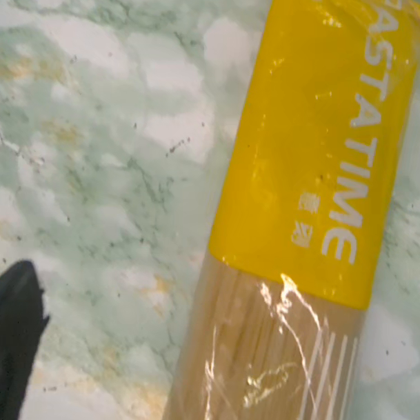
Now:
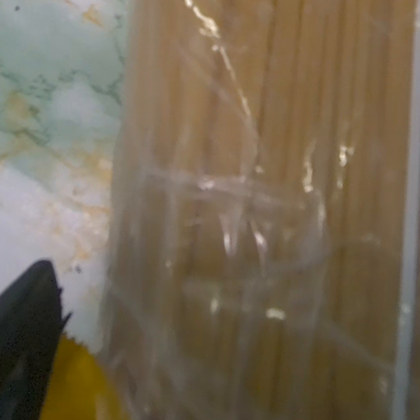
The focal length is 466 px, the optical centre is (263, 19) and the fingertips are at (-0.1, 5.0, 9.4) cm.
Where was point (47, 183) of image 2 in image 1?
[118, 399]
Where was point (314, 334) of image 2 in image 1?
out of view
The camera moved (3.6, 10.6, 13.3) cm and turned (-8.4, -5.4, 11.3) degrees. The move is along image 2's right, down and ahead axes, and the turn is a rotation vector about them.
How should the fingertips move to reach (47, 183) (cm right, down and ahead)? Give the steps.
Same point in image 1: (118, 399)
Lens distortion: small
Without the rotation = (118, 399) rotated by (8.4, 5.4, -11.3) degrees = (238, 306)
Shift in x = 238 - 47 = 191 px
Pixels from centre = 238 - 263 = -25 px
Depth = (focal length * move right - pixels from centre * move ahead) / shift = (466 * 3.6 - (-25) * 13.3) / 191 = (1677.6 - (-332.5)) / 191 = 2010.1 / 191 = 10.5 cm
Right of the camera: about -4.9 cm
Down from the camera: about 3.5 cm
Offset = (right, down, depth) - fingertips = (-4.9, 3.5, 10.5) - (-0.1, 5.0, 9.4) = (-4.8, -1.5, 1.1) cm
Is that point where the fingertips would close? no
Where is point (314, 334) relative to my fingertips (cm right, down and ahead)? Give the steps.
Same point in image 1: out of view, so can't triangulate
Depth by eye: about 6.8 cm
Right of the camera: about 0.7 cm
Down from the camera: about 4.4 cm
Offset = (right, down, depth) - fingertips = (0.7, 4.4, 6.8) - (-0.1, 5.0, 9.4) = (0.8, -0.6, -2.6) cm
Is that point where the fingertips would close? maybe
